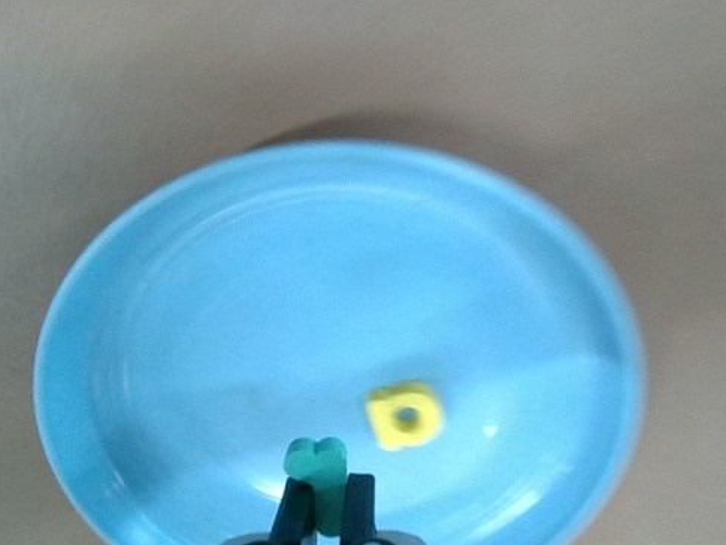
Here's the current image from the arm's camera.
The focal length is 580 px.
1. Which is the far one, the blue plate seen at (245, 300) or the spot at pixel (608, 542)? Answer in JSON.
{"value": "spot at pixel (608, 542)"}
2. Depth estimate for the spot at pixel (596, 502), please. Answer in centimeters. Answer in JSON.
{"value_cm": 21.0}
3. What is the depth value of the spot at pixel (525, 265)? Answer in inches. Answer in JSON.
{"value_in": 7.4}
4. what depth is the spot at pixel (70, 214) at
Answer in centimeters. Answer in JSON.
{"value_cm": 18.4}
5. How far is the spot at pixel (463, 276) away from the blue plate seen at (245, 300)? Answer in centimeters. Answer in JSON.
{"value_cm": 7.3}
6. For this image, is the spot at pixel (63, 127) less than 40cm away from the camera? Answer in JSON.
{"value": true}
